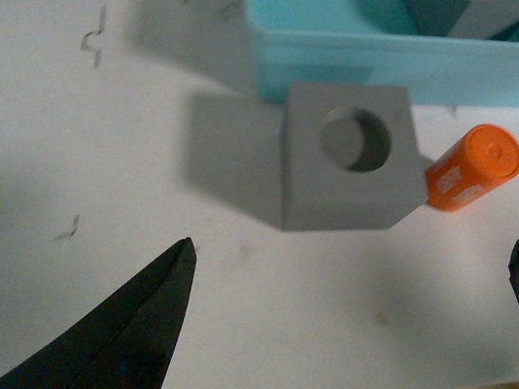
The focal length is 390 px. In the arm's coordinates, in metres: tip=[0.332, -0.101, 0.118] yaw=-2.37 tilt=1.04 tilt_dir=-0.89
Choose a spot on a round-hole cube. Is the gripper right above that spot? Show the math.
Round-hole cube: at (347, 157)
Spot straight below the gripper: (271, 326)
Gap right in the image: about 0.039 m
Gap up in the image: about 0.103 m
Image right, in the arm's axes = (cos(yaw), sin(yaw)) = (cos(-2.37), sin(-2.37)) = (-0.717, -0.697)
Image up, in the arm's axes = (-sin(yaw), cos(yaw)) = (0.697, -0.717)
Move = gap right * image right + gap up * image up = 0.039 * (-0.717, -0.697) + 0.103 * (0.697, -0.717) = (0.044, -0.101) m
Target = tip + move = (0.332, -0.101) + (0.044, -0.101) = (0.376, -0.202) m
Length of the move = sqrt(0.044^2 + (-0.101)^2) = 0.110 m
Lined up (within 0.02 m)? 0.110 >= 0.02, so no
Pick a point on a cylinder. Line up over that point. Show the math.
Cylinder: at (472, 166)
Spot straight below the gripper: (271, 326)
Gap right in the image: about 0.128 m
Gap up in the image: about 0.100 m
Image right, in the arm's axes = (cos(yaw), sin(yaw)) = (cos(-2.37), sin(-2.37)) = (-0.717, -0.697)
Image up, in the arm's axes = (-sin(yaw), cos(yaw)) = (0.697, -0.717)
Move = gap right * image right + gap up * image up = 0.128 * (-0.717, -0.697) + 0.100 * (0.697, -0.717) = (-0.022, -0.161) m
Target = tip + move = (0.332, -0.101) + (-0.022, -0.161) = (0.310, -0.262) m
Length of the move = sqrt((-0.022)^2 + (-0.161)^2) = 0.162 m
Lined up already (within 0.02 m)? 0.162 >= 0.02, so no
